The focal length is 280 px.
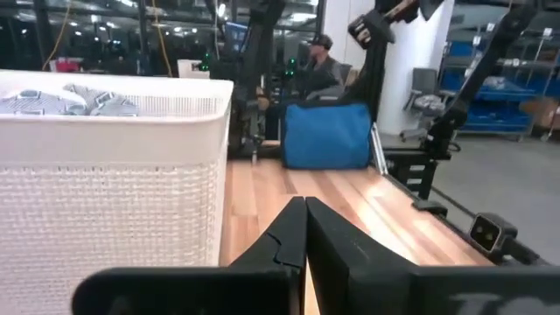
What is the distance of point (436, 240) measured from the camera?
0.444 meters

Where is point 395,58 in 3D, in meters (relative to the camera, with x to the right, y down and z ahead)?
(1.709, -1.531, 4.225)

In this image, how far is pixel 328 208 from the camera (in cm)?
9.5

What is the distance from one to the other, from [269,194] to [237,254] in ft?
0.643

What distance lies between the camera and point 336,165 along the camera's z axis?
726 mm

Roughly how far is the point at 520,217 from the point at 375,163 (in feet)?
7.738

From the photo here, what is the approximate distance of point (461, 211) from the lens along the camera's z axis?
2.374 meters

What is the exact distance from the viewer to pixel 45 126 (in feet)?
0.445

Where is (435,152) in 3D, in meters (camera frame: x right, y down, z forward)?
(0.461, -0.023, 0.847)

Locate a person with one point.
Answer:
(319, 52)

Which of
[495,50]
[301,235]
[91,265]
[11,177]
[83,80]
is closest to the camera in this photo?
[301,235]

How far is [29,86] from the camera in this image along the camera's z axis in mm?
351

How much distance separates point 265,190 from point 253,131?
0.242 meters

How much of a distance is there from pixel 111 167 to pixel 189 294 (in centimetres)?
13.7

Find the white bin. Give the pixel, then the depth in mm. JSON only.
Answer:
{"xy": [115, 175], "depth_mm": 150}

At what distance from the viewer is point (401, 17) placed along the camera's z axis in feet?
1.584

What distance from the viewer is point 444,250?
1.377ft

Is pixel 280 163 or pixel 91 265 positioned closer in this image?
pixel 91 265

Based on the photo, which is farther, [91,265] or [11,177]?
[91,265]
